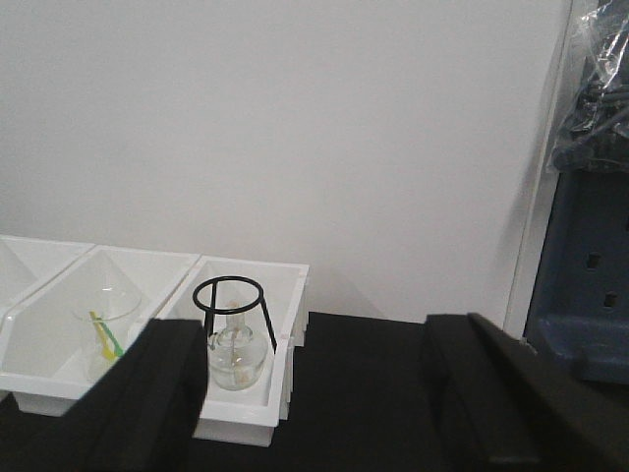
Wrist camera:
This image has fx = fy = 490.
> Depth reading at the spot at pixel 77,298, in cm?
about 64.3 cm
> Between the spot at pixel 456,385 and the spot at pixel 103,237, what's closest to the camera?
the spot at pixel 456,385
> At what distance from the camera does the spot at pixel 580,190 appear, in cm?
about 61.8 cm
